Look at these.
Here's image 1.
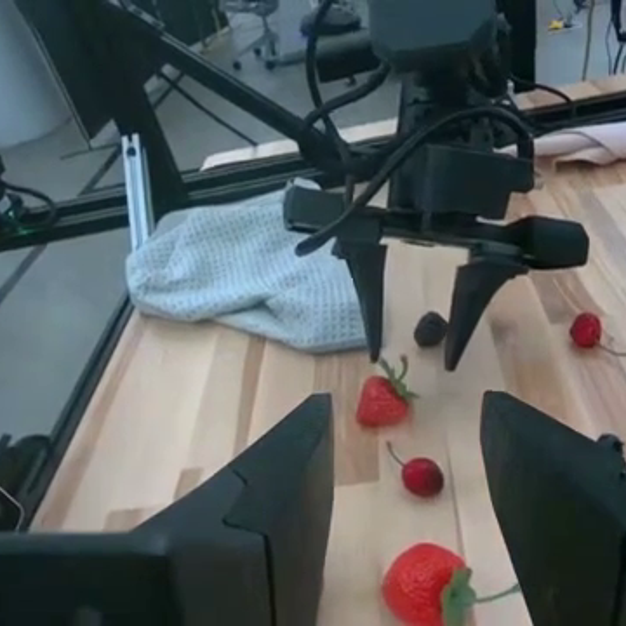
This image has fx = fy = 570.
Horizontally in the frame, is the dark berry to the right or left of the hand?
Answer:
Right
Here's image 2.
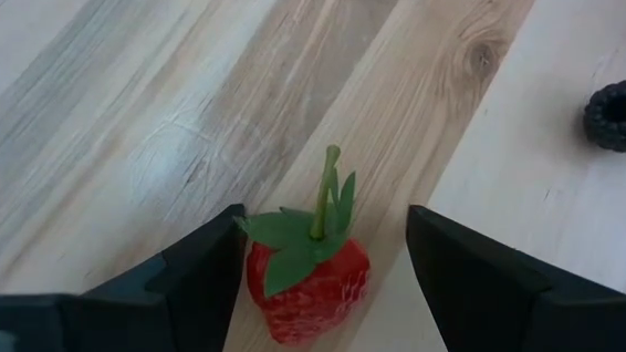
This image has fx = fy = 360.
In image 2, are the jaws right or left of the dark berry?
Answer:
Left
